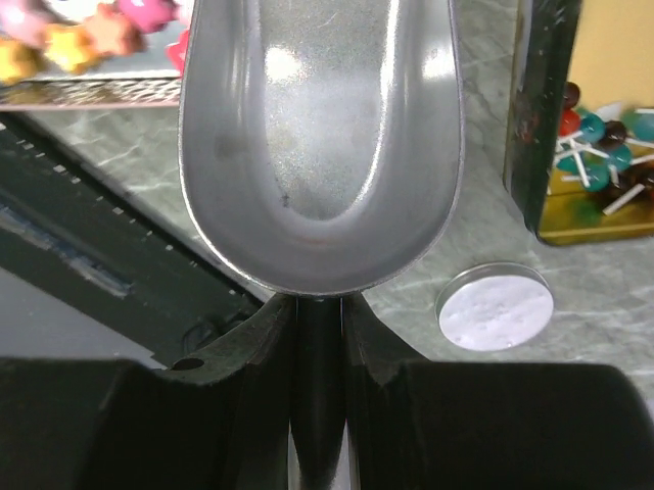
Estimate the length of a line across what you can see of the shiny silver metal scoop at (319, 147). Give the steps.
Actual span ≈ 8.0 cm
Endpoints: (179, 147), (464, 147)
Span in the image = 464 - 179 = 285 px
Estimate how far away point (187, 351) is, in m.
0.342
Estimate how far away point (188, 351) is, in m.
0.341
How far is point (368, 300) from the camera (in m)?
0.314
